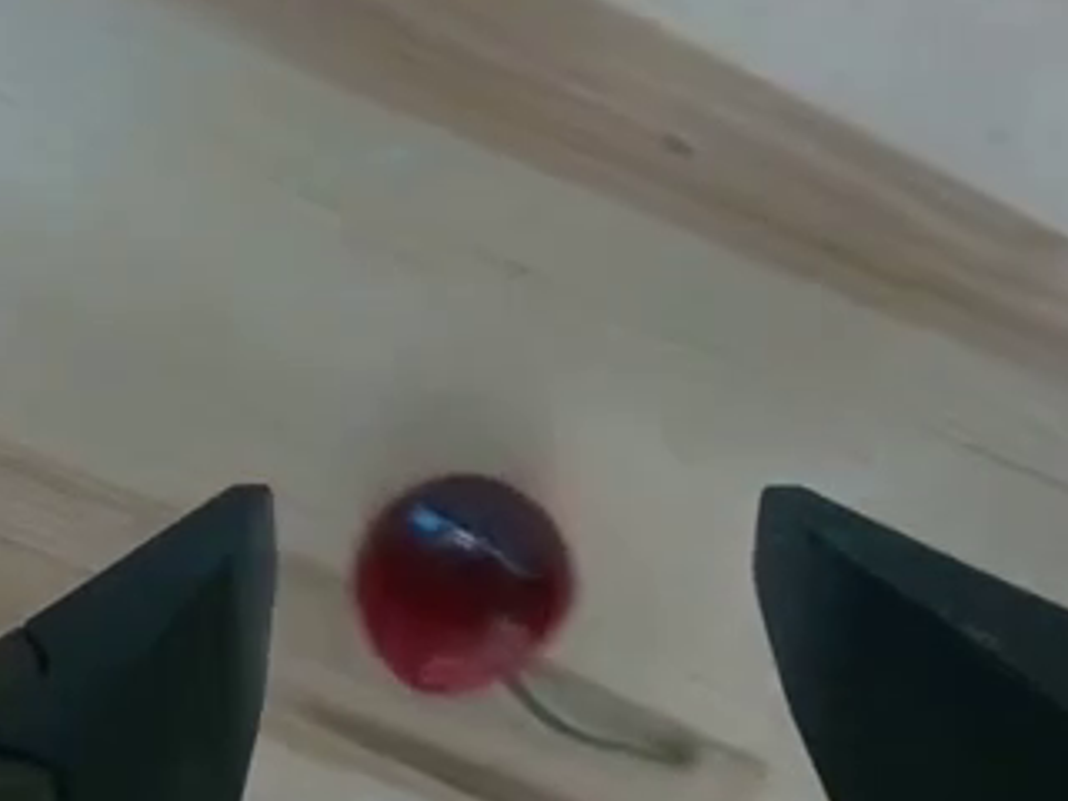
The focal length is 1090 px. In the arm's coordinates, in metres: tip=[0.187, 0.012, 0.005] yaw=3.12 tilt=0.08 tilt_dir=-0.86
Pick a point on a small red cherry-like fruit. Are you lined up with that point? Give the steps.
Small red cherry-like fruit: pixel (462, 582)
Going straight down, the gripper lands at: (544, 497)
Error right in the image ≈ -0.008 m
Error up in the image ≈ -0.007 m
Image right, in the arm's axes = (cos(yaw), sin(yaw)) = (cos(3.12), sin(3.12)) = (-1.000, 0.022)
Image up, in the arm's axes = (-sin(yaw), cos(yaw)) = (-0.022, -1.000)
Move = error right × image right + error up × image up = -0.008 × (-1.000, 0.022) + (-0.007) × (-0.022, -1.000) = (0.008, 0.007) m
Goal = tip + move = (0.187, 0.012) + (0.008, 0.007) = (0.195, 0.019) m
Distance to move = √(0.008² + 0.007²) = 0.011 m
Lined up (within 0.02 m)? 0.011 < 0.02, so yes
